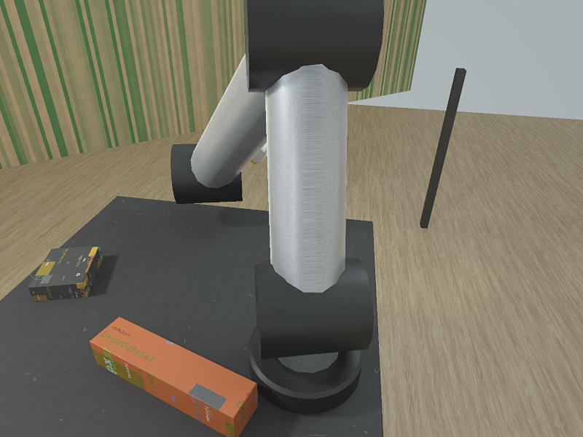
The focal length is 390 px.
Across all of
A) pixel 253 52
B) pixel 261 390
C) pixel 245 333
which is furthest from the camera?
pixel 245 333

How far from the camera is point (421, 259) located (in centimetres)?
217.3

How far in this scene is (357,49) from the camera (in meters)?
0.330

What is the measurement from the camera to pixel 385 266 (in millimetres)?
2115

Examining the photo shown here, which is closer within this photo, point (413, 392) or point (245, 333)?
point (245, 333)

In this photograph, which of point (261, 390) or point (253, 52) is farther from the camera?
point (261, 390)

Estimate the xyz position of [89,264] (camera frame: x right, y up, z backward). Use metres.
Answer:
(-0.301, -0.069, -0.585)

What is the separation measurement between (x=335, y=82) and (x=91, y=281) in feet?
1.524

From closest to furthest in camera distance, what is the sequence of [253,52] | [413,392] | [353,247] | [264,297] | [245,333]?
1. [253,52]
2. [264,297]
3. [245,333]
4. [353,247]
5. [413,392]

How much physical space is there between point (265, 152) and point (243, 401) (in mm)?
496

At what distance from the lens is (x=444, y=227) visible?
8.075ft

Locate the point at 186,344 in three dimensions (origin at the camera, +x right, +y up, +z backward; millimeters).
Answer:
(-133, -160, -497)

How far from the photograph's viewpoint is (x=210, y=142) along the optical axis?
20.91 inches

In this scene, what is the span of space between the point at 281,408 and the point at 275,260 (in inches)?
6.52

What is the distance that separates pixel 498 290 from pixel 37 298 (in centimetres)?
200.8

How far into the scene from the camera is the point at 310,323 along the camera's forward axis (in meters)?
0.376

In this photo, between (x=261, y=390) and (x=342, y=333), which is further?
(x=261, y=390)

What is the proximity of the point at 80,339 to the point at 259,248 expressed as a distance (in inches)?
11.62

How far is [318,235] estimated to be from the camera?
1.212 ft

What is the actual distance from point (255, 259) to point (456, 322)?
144.6 cm

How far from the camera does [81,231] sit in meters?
0.707

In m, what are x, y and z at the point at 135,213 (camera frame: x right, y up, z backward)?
(-0.303, 0.011, -0.765)

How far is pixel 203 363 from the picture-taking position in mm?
426
